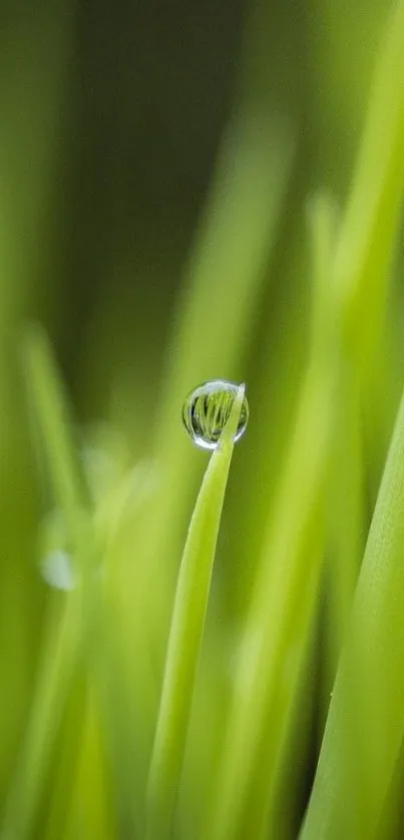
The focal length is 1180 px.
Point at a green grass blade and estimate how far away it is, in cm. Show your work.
Pixel: (56, 437)
Edge pixels: (32, 328), (82, 561)
Size in the image = √((82 - 32)² + (561 - 328)²) = 238 px
Physical size ≈ 1.1 cm
Distance = focal length · physical size / size in the image = 1180 · 1.1 / 238 = 5.5 cm
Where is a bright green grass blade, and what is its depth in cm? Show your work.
Pixel: (217, 298)
Edge pixels: (168, 599), (265, 110)
Size in the image = √((265 - 168)² + (599 - 110)²) = 499 px
Physical size ≈ 2.6 cm
Distance = focal length · physical size / size in the image = 1180 · 2.6 / 499 = 6.1 cm
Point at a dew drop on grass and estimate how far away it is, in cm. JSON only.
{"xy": [55, 553], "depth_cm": 6.0}
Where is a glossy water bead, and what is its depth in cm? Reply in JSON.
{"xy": [212, 412], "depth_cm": 5.2}
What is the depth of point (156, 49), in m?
0.065
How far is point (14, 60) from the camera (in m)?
0.067
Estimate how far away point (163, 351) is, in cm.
6.6
